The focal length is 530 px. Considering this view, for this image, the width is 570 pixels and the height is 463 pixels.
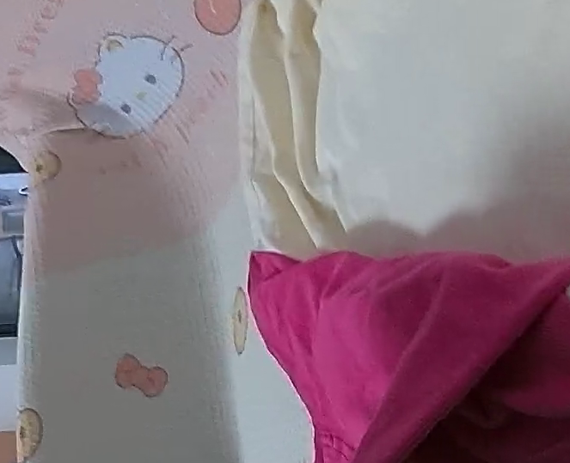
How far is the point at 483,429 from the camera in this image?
0.102 meters

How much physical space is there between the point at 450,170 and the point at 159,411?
1.233ft

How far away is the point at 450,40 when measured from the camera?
15.8 centimetres

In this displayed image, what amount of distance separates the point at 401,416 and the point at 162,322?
0.416 m

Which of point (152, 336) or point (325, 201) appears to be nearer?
point (325, 201)

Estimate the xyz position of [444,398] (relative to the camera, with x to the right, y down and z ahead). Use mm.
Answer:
(31, 31, 95)

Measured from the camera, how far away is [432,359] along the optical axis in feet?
0.332

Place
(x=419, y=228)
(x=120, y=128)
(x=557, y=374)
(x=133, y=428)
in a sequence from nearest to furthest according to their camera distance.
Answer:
(x=557, y=374), (x=419, y=228), (x=133, y=428), (x=120, y=128)

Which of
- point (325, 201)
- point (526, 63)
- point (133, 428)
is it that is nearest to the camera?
point (526, 63)

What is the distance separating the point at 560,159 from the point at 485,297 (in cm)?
4.3

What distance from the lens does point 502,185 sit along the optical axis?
135 millimetres

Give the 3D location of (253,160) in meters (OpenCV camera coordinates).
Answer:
(-0.017, -0.039, 0.282)

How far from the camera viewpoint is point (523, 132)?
0.417 feet

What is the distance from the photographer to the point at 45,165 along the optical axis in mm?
558

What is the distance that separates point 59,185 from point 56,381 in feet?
0.720

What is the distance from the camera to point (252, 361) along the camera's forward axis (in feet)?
1.234

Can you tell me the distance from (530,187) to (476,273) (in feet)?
0.110

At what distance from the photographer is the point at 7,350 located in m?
1.163

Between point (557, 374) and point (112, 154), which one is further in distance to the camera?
point (112, 154)

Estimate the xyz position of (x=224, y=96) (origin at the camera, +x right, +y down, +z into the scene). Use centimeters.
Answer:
(-6.0, -13.4, 50.8)

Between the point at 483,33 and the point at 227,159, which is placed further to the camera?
the point at 227,159

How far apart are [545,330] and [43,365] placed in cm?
46.4

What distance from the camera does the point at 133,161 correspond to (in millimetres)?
575
